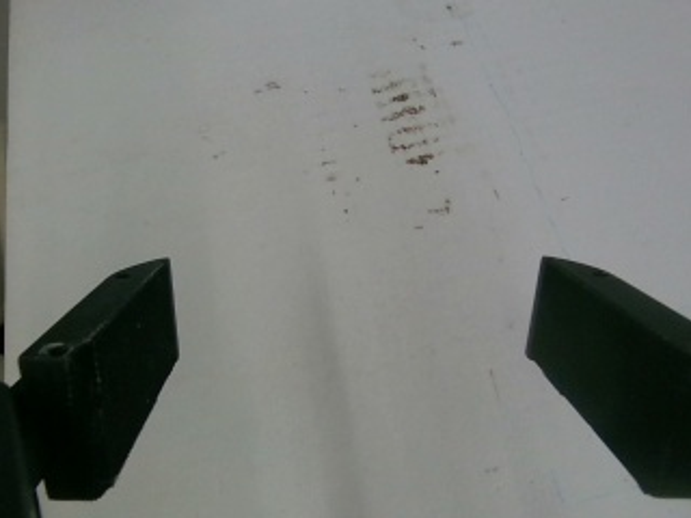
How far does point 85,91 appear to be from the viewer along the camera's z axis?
10.79 inches

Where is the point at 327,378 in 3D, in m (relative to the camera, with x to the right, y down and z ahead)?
(-0.009, 0.058, 0.228)

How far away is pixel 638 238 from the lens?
0.270 m

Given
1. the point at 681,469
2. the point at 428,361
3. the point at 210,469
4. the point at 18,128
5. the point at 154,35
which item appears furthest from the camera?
the point at 154,35

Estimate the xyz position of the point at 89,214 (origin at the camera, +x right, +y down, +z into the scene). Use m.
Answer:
(-0.140, -0.024, 0.246)

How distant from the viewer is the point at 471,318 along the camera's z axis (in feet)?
0.805

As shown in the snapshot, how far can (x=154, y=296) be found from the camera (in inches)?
3.45

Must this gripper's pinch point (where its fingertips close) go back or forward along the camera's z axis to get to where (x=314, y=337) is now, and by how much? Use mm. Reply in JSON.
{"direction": "forward", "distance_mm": 122}

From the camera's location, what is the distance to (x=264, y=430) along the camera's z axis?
0.711 feet

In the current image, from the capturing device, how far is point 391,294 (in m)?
0.246

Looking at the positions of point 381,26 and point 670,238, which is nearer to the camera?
point 670,238

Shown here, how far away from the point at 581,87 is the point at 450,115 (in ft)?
0.292

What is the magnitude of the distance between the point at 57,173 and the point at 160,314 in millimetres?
215

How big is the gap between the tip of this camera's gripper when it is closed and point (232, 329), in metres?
0.135

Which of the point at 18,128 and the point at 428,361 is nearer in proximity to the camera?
the point at 428,361

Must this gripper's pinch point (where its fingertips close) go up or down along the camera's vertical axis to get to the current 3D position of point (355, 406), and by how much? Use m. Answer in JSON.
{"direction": "down", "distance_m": 0.064}

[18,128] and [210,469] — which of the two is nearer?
[210,469]

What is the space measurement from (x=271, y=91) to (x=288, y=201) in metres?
0.076

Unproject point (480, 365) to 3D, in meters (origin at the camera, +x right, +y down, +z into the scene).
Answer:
(0.066, 0.053, 0.237)

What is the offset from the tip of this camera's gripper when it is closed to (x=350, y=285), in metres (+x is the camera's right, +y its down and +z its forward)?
(0.002, 0.008, 0.133)

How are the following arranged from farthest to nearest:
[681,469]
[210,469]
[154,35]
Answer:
1. [154,35]
2. [210,469]
3. [681,469]

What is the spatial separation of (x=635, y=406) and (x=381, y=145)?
22.1 cm

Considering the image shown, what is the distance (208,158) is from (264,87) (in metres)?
0.060

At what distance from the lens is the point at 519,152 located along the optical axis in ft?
0.930

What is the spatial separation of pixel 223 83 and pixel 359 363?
0.615 feet

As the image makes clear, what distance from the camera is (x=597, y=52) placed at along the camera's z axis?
0.316m

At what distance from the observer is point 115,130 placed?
10.48 inches
